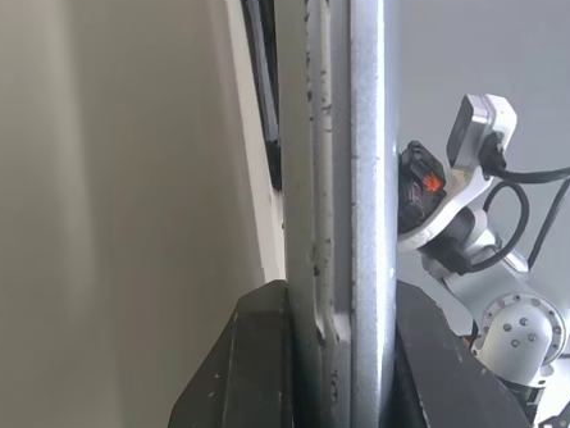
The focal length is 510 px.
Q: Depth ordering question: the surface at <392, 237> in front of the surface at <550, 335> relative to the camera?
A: yes
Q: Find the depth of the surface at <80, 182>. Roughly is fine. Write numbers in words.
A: six inches
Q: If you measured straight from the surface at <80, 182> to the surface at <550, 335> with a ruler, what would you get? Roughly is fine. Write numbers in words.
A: fourteen inches
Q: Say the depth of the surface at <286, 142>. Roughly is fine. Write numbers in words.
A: three inches
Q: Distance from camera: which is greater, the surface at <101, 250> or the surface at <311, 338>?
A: the surface at <101, 250>
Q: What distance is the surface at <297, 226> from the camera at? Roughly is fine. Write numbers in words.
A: three inches
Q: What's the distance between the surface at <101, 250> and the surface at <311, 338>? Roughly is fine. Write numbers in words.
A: four inches
